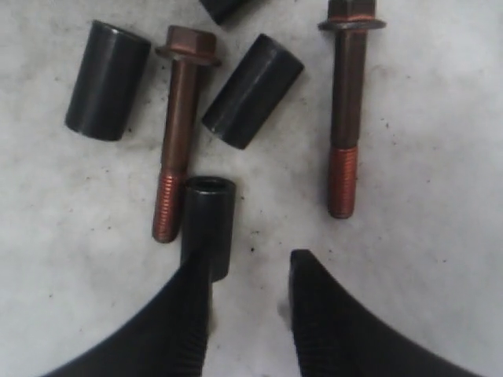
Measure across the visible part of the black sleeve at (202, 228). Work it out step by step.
Actual size: about 1.7 cm
Edge pixels: (181, 226), (232, 231)
Size in the image = sqrt((232 - 181)^2 + (231 - 226)^2) = 51 px
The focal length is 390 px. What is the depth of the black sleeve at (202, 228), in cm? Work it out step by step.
Distance from the camera = focal length * actual size / size in the image = 390 * 1.7 / 51 = 13.0 cm
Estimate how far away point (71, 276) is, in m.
0.146
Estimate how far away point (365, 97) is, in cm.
13.4
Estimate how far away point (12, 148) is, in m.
0.134
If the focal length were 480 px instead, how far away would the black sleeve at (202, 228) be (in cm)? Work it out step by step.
Distance from the camera = focal length * actual size / size in the image = 480 * 1.7 / 51 = 16.0 cm
